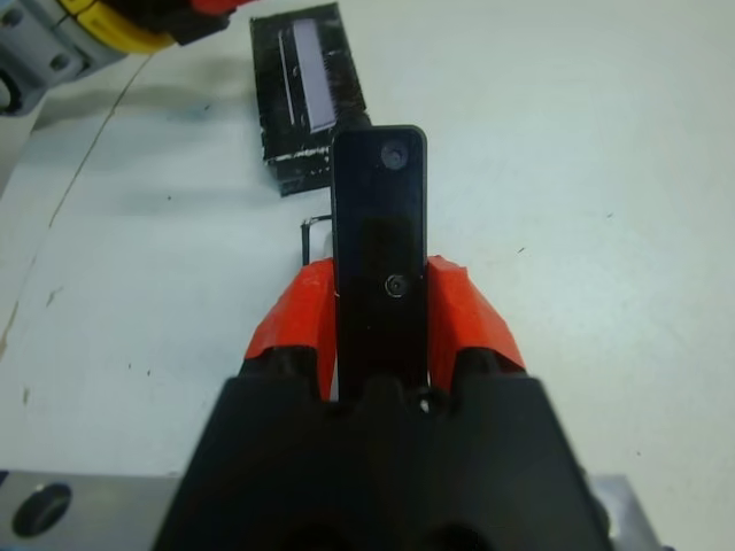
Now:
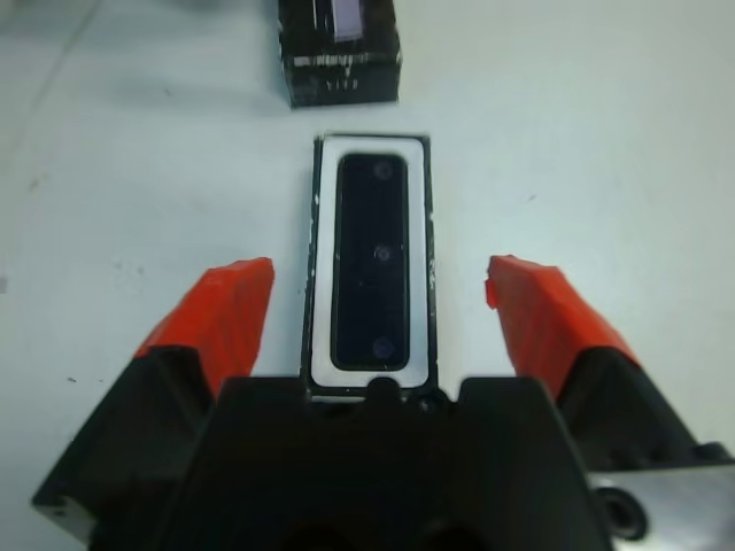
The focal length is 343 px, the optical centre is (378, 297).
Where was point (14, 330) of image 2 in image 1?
[36, 443]
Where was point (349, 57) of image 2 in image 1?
[326, 148]
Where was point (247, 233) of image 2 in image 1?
[247, 321]
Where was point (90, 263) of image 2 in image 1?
[103, 369]
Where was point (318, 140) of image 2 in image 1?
[304, 225]
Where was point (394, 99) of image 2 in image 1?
hidden
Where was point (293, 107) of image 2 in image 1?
[283, 195]
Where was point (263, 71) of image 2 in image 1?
[253, 167]
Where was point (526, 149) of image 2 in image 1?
[509, 200]
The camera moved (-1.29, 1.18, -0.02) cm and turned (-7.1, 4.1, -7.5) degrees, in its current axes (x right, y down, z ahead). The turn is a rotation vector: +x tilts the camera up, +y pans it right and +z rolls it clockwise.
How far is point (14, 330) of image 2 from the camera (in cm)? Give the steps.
Same point in image 1: (36, 443)
Lens distortion: too large to triangulate
Depth ≈ 13.9 cm
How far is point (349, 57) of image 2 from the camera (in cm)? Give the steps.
Same point in image 1: (326, 148)
Lens distortion: small
Without the rotation = (326, 148) rotated by (7.1, -4.1, 7.5) degrees = (321, 84)
Parallax in x = 321 - 349 = -28 px
Pixels from centre = 321 - 378 = -57 px
Depth = (focal length * move right - pixels from centre * move ahead) / parallax = (343 * (-1.29) - (-57) * (-0.02)) / (-28) = (-442.47 - 1.14) / (-28) = -443.61 / (-28) = 15.8 cm
